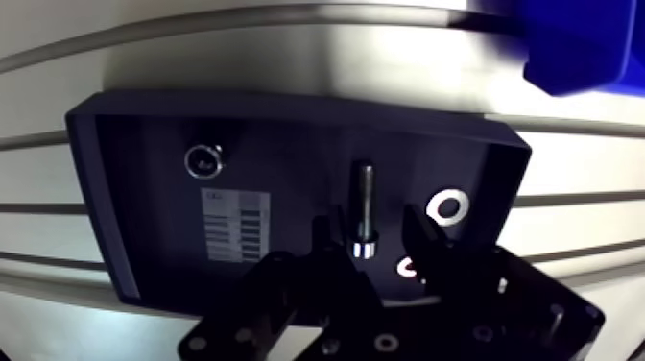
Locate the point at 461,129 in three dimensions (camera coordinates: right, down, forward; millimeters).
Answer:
(65, -23, 146)

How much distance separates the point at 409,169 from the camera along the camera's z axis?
0.177 m

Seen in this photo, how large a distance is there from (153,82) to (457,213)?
17.0 cm

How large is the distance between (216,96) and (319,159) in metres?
0.056

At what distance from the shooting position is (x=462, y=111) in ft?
0.551

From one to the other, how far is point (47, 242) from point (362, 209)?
0.733 ft

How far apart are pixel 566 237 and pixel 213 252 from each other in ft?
0.772

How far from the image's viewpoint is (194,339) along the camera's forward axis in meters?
0.089

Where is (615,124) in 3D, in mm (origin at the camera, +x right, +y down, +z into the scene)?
(194, -38, 171)

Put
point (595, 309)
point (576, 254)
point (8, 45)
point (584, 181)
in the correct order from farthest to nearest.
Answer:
point (576, 254), point (584, 181), point (8, 45), point (595, 309)

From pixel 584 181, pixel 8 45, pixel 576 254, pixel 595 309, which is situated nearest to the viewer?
pixel 595 309

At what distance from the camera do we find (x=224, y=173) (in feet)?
0.587

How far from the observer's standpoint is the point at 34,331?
0.266 metres

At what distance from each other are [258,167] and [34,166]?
0.150 metres

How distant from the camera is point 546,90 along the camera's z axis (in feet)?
0.404

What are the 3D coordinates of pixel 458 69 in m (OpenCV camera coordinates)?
(0.070, -0.054, 0.156)

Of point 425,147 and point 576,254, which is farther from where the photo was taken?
point 576,254

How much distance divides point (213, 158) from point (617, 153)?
0.243m

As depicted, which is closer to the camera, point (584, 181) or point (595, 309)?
point (595, 309)

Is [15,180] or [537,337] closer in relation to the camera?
[537,337]

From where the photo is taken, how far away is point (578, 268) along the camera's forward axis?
8.94 inches

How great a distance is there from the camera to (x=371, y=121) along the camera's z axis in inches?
5.62

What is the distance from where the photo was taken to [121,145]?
163mm
